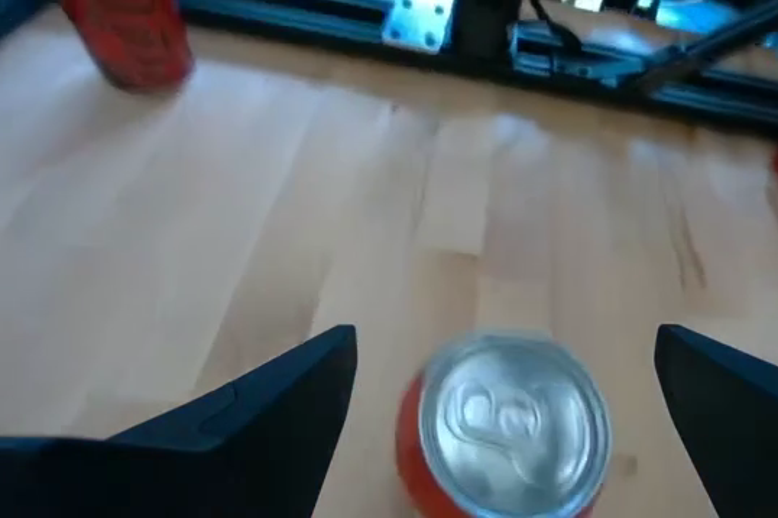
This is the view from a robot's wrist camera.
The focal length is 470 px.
If a sonar at the camera pinged, whose echo would come back last, the Coke can at 503,430 or the red can at 130,26?
the red can
If a plate must go to the right of both the Coke can at 503,430 and the red can at 130,26 in the image, which one must it go beside, the Coke can at 503,430 or the red can at 130,26?
the Coke can
Which edge should a side-to-side scan start from, left or right, if the red can at 130,26 is meant to come after the Coke can at 503,430?
right
